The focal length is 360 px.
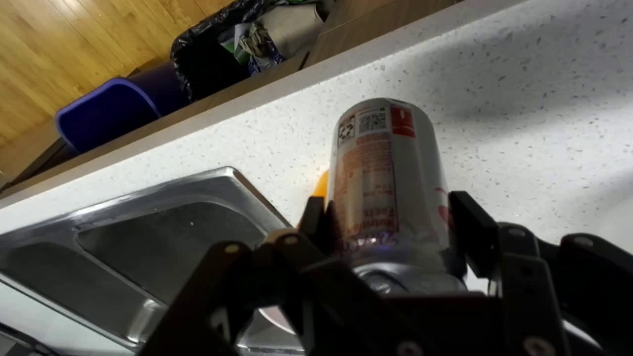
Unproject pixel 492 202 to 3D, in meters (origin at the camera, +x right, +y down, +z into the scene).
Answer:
(0.143, 0.020, 0.300)

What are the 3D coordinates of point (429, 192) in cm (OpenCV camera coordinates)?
(4.5, 0.6, 14.8)

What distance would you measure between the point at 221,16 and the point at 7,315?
1176 millimetres

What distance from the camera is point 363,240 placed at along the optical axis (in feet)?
0.434

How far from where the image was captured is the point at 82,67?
1.628 meters

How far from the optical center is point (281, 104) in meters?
0.280

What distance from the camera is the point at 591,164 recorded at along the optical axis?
0.827ft

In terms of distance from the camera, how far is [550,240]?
1.028 feet

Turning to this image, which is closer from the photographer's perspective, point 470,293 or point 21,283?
point 470,293

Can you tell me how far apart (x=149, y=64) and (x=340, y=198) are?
63.40 inches

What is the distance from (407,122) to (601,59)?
0.123 metres

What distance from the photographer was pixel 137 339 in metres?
0.994

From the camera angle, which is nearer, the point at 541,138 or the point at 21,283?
the point at 541,138

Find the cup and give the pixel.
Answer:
(322, 185)

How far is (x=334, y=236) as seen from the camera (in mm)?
141

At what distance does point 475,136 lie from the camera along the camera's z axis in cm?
25.9

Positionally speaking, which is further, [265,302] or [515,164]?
[515,164]

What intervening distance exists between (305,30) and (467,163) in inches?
22.19
